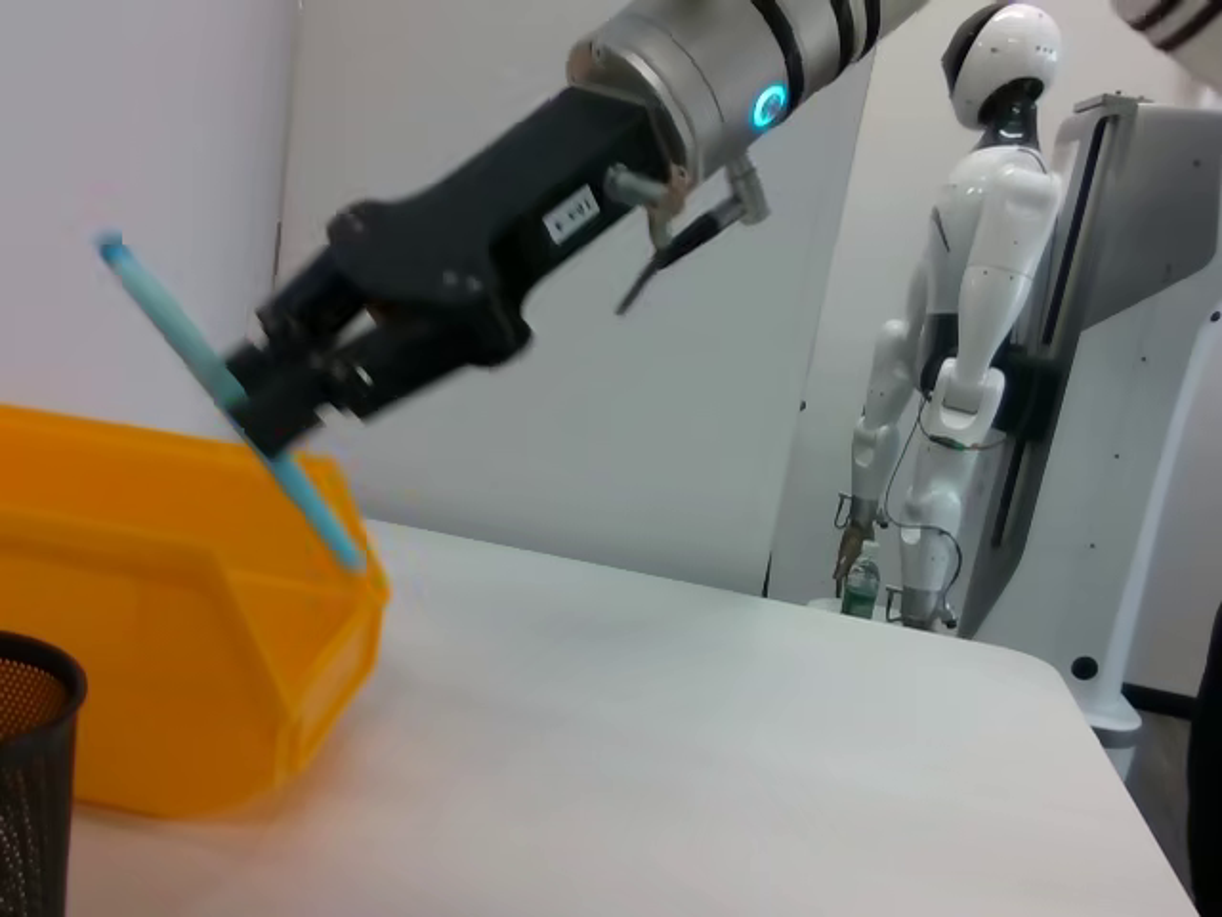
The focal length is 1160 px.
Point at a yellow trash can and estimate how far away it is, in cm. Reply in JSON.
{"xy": [159, 558], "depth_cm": 41.3}
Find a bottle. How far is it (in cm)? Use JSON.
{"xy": [863, 581], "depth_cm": 220.2}
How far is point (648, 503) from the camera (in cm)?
85.7
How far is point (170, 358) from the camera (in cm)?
74.4
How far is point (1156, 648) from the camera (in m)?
2.742
